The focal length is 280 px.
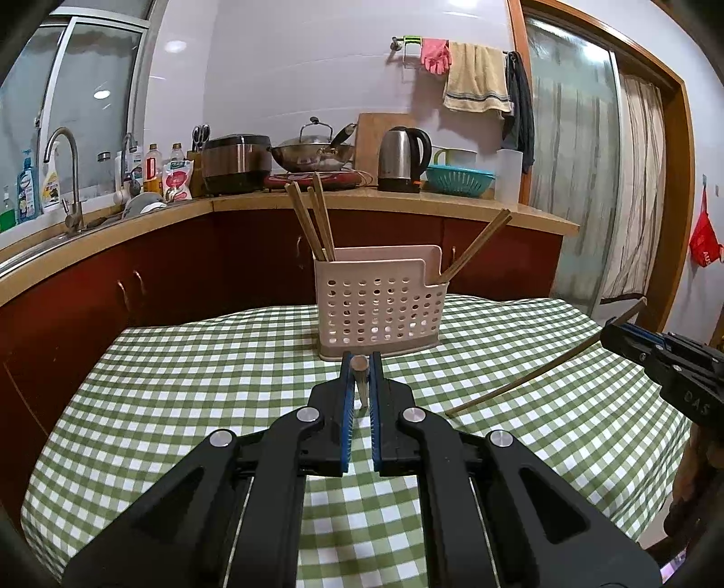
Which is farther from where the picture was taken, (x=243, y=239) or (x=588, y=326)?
(x=243, y=239)

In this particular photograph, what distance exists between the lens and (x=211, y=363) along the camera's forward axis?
0.36 meters

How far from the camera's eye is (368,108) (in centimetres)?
107.8

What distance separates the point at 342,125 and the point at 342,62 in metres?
0.35

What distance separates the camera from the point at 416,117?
1.06 metres

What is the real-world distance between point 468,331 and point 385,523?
1.154ft

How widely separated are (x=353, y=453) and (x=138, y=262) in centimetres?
65.6

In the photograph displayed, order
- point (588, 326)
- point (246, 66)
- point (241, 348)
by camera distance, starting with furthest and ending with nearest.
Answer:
1. point (246, 66)
2. point (588, 326)
3. point (241, 348)

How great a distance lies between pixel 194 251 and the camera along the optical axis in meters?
0.74

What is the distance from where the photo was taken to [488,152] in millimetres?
1053

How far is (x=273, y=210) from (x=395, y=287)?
0.56 meters

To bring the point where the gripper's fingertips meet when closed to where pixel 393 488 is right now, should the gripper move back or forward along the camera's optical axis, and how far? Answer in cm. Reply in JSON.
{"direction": "forward", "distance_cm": 7.5}

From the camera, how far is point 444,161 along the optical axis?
96.0 centimetres

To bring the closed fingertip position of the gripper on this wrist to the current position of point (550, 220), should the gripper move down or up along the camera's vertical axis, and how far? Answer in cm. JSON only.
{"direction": "up", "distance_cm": 22.7}

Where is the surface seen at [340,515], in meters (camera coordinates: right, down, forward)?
(-0.018, 0.187, 0.178)

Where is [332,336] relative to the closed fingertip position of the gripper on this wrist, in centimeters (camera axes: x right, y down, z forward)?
(-4.0, 2.4, 23.8)

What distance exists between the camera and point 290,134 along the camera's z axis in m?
1.18

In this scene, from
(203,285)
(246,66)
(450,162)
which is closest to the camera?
(203,285)

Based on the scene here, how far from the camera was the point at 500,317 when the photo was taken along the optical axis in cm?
50.2

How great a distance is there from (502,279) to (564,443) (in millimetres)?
567

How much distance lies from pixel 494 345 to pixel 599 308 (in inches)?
65.96

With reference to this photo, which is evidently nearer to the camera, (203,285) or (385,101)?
(203,285)

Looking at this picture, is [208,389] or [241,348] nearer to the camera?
[208,389]

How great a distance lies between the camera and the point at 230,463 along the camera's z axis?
0.05 m

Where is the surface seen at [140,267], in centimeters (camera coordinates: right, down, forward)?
(-55.5, -6.3, 53.5)

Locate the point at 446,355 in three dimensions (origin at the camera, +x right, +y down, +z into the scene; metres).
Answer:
(0.126, 0.094, 0.396)

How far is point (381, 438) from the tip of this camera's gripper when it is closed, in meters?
0.06
